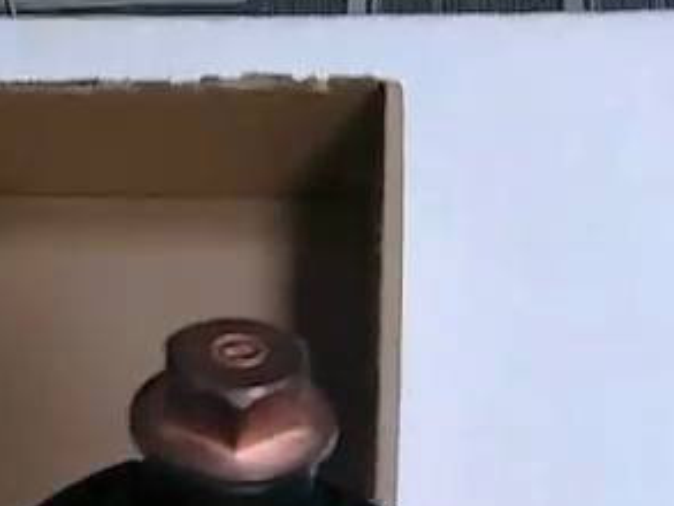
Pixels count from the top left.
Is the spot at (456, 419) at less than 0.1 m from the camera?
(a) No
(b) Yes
(a) No
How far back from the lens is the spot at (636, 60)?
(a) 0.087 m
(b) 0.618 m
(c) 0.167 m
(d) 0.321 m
(d) 0.321 m
